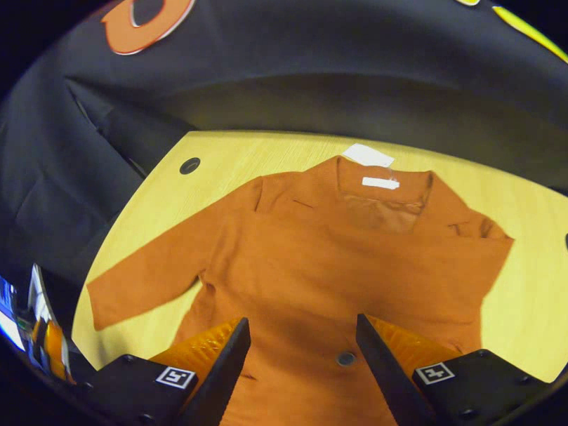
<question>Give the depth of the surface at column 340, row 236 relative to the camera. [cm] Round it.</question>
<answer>It's about 29 centimetres away.</answer>
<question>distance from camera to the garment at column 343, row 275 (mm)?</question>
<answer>Depth: 255 millimetres.</answer>
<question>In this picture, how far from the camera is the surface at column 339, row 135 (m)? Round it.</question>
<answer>Looks like 0.43 metres.</answer>
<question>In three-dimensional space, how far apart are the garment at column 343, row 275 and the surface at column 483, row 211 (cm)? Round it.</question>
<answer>Looks like 27 centimetres.</answer>
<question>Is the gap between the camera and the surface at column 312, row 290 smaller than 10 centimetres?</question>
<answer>No.</answer>
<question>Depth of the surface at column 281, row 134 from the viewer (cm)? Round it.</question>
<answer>Maybe 49 centimetres.</answer>
